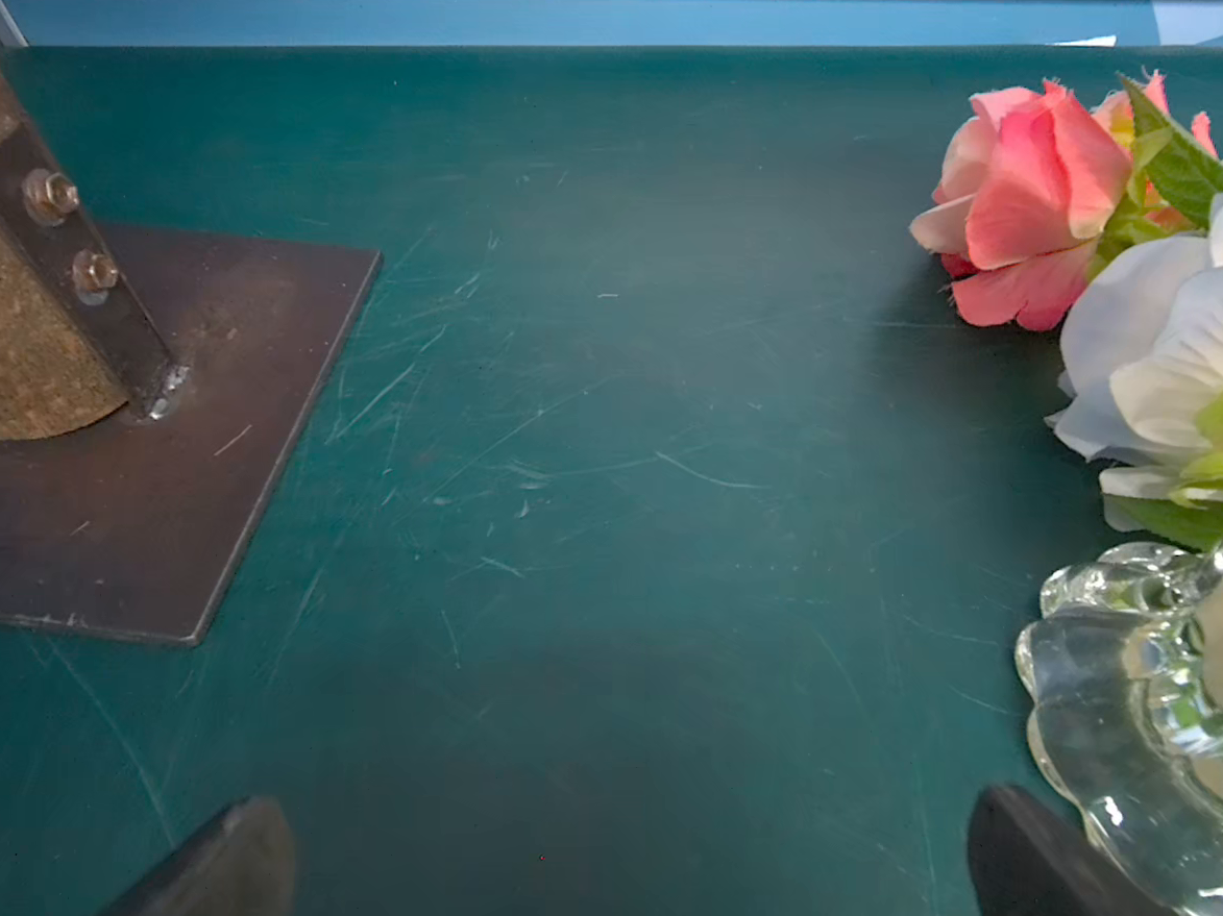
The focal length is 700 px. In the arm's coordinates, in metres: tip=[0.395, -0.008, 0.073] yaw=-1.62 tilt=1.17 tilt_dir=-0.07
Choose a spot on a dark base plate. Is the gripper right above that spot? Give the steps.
Dark base plate: at (93, 528)
Where the gripper would land: (621, 870)
Error right in the image: about -0.138 m
Error up in the image: about 0.069 m
Image right, in the arm's axes = (cos(yaw), sin(yaw)) = (cos(-1.62), sin(-1.62)) = (-0.049, -0.999)
Image up, in the arm's axes = (-sin(yaw), cos(yaw)) = (0.999, -0.049)
Move = error right * image right + error up * image up = -0.138 * (-0.049, -0.999) + 0.069 * (0.999, -0.049) = (0.076, 0.134) m
New position = tip + move = (0.395, -0.008) + (0.076, 0.134) = (0.471, 0.126) m
Length of the move = sqrt(0.076^2 + 0.134^2) = 0.154 m
Lined up (within 0.02 m)? 0.154 >= 0.02, so no
